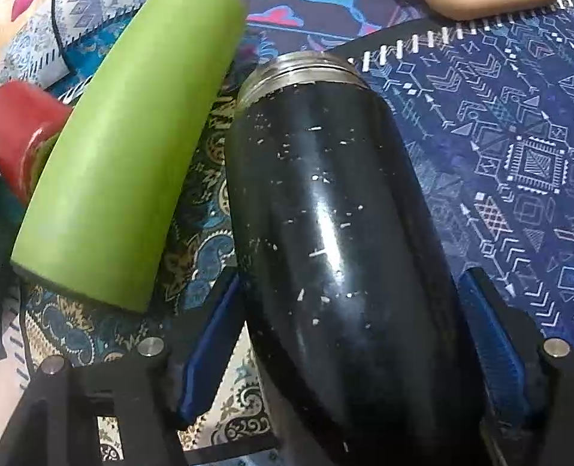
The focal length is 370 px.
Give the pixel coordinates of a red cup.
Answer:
(18,129)

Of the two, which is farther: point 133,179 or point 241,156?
point 133,179

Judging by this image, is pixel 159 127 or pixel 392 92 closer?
pixel 159 127

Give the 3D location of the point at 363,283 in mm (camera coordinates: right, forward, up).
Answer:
(17, 81, -12)

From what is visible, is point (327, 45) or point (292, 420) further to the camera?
point (327, 45)

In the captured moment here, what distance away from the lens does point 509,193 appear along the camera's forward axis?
0.135 meters

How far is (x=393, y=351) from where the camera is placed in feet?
0.249

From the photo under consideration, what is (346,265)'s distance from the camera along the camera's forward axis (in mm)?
83

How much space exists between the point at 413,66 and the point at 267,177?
12.2 centimetres

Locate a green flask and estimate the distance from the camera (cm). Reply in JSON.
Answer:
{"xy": [126, 165], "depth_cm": 13.1}

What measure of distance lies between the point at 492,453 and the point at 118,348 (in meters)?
0.160

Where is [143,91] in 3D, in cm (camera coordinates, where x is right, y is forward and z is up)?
(-6.2, 13.7, 5.6)

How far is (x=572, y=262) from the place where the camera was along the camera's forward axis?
0.388 ft

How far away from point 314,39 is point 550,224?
0.160 metres

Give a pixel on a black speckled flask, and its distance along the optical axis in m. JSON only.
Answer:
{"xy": [342, 260], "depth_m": 0.083}

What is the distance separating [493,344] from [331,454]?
0.047 metres

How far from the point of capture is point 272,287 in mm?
89

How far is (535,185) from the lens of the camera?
132mm

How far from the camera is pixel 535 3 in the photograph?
0.153m

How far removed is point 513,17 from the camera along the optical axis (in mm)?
163
